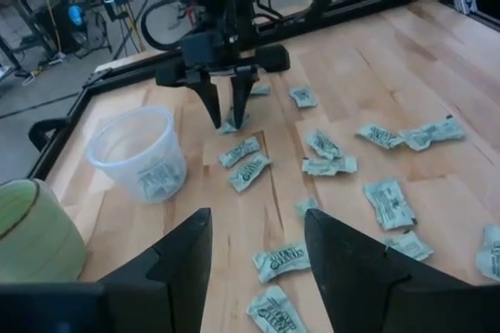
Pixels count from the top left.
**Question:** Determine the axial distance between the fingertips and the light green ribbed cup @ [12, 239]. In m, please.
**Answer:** 0.118

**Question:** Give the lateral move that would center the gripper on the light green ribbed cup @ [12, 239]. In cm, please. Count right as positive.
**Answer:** -19.6

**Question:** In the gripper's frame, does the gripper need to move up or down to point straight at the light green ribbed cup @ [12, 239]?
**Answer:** down

